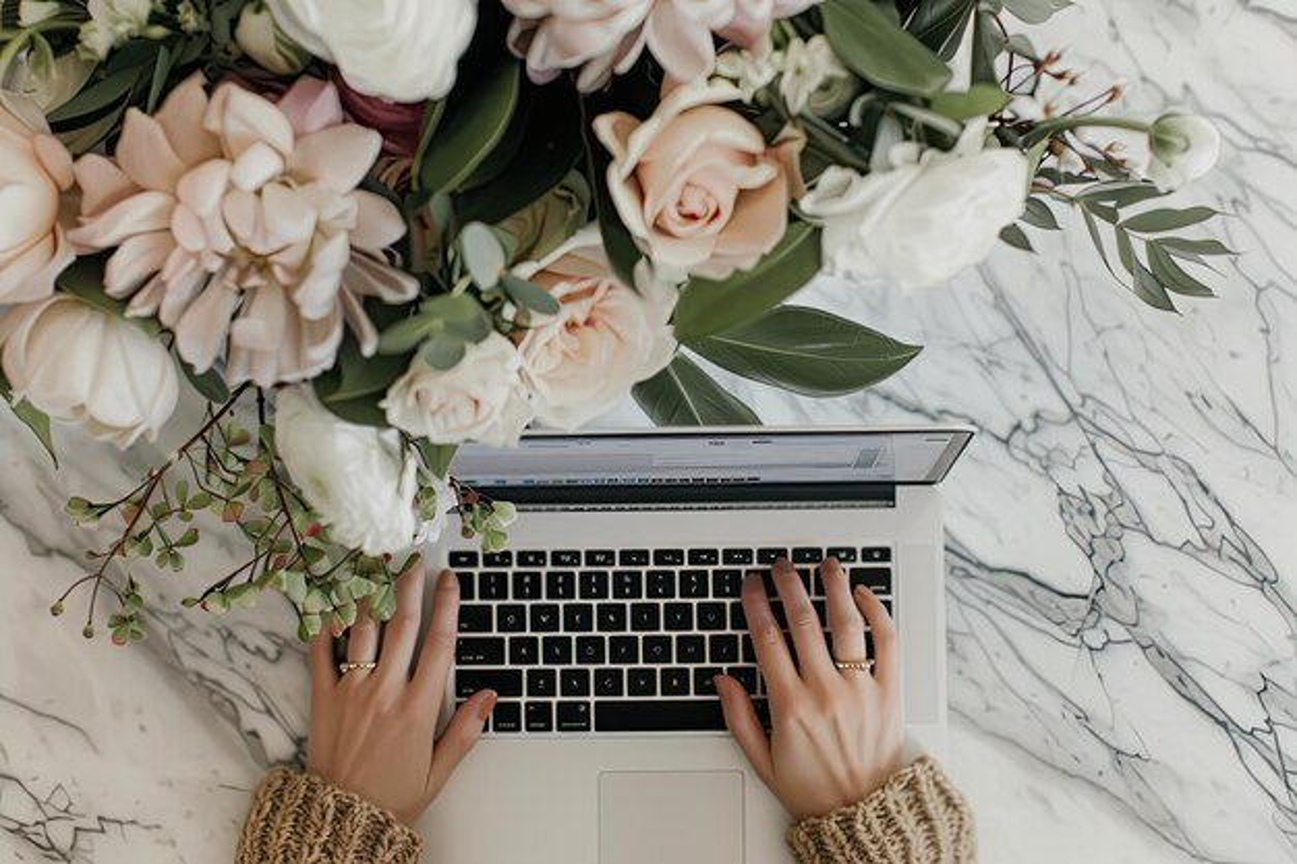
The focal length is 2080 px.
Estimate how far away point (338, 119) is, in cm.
87.6
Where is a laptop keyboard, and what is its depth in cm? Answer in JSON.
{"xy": [624, 632], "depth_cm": 127.8}
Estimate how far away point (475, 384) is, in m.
0.883
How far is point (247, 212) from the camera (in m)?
0.850
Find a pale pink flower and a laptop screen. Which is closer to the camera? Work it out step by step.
Pale pink flower: pixel (245, 226), depth ≈ 85.0 cm
Laptop screen: pixel (713, 456), depth ≈ 119.5 cm
Compare the depths: 85.0 < 119.5
Closer to the camera: pale pink flower
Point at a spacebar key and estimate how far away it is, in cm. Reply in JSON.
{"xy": [659, 715], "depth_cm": 127.5}
